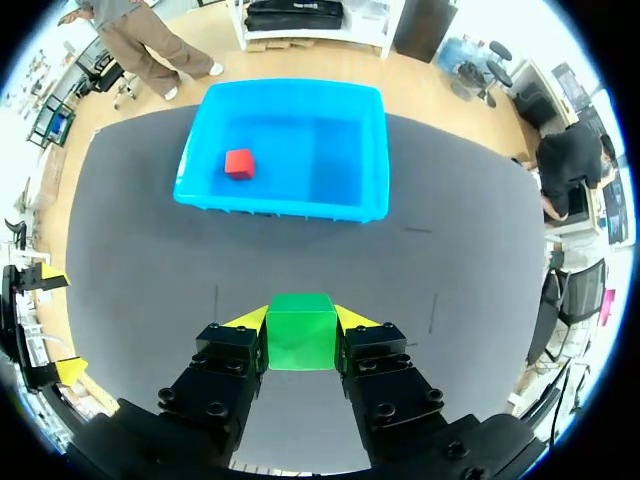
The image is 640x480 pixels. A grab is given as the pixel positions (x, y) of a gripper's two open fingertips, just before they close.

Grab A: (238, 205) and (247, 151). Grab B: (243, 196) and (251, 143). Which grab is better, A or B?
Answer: B

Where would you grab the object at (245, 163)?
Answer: [[247, 144], [247, 195]]

